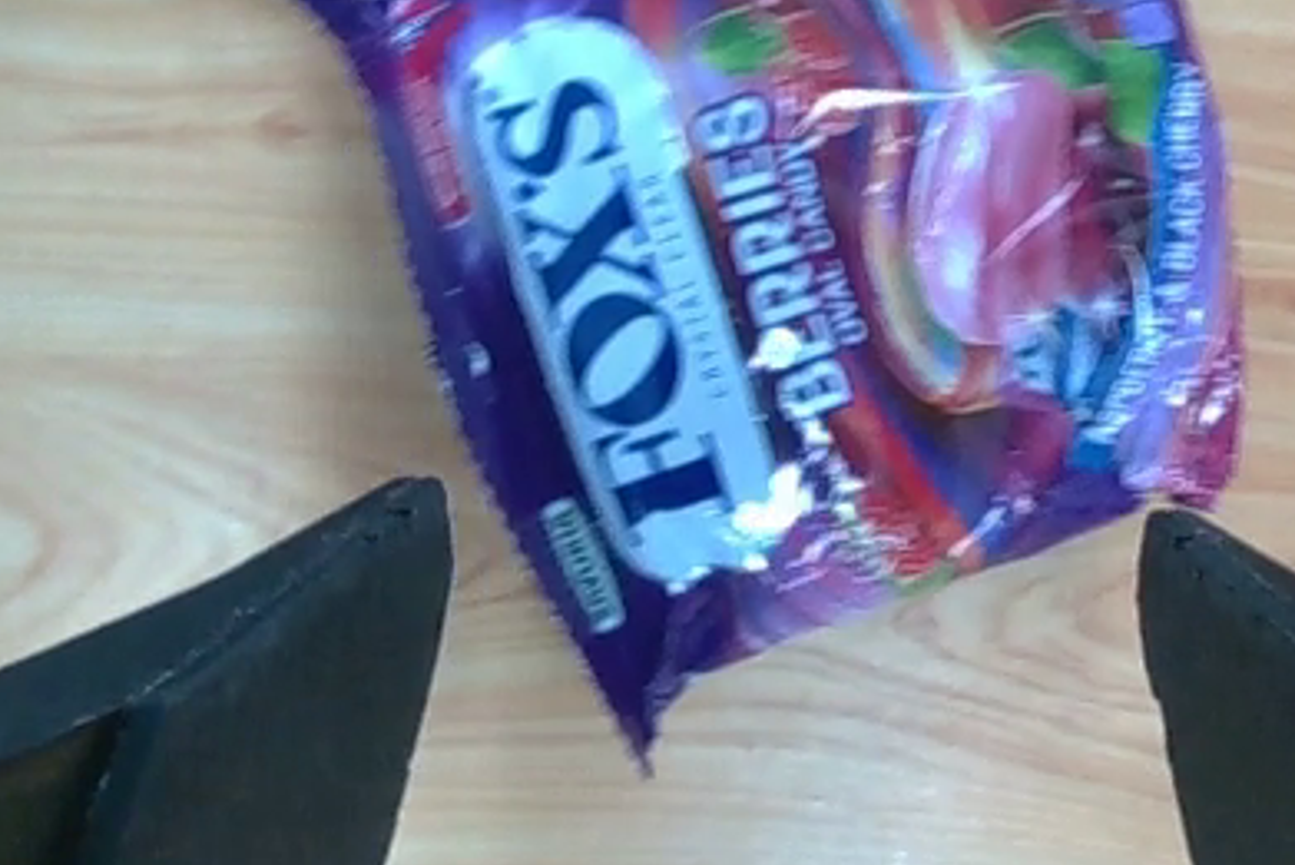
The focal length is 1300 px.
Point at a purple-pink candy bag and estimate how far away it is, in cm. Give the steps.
Location: (823, 240)
Endpoints: (447, 383), (1209, 102)
Size in pixels = sqrt((1209 - 447)^2 + (383 - 102)^2) = 812 px
Physical size: about 14.4 cm
Distance = focal length * physical size / size in pixels = 1300 * 14.4 / 812 = 23.1 cm
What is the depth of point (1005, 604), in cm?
25.4
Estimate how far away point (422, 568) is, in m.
0.141
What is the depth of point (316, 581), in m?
0.111
